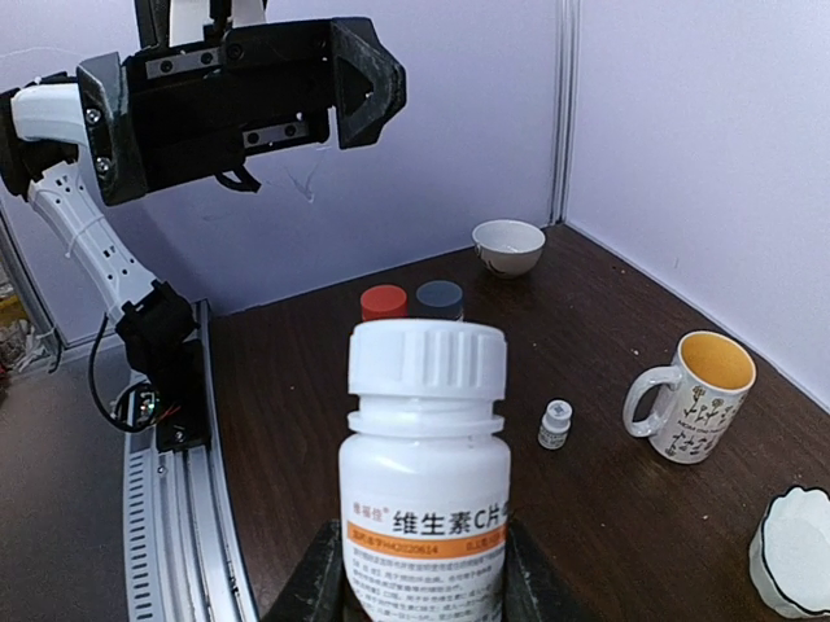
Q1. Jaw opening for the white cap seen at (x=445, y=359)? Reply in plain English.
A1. The breadth of the white cap seen at (x=445, y=359) is about 0.012 metres.

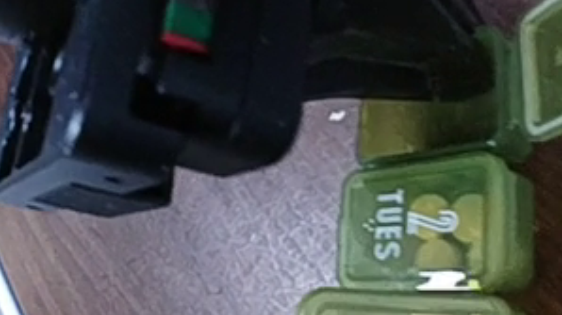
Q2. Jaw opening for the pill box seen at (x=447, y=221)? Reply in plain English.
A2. The breadth of the pill box seen at (x=447, y=221) is about 0.027 metres.

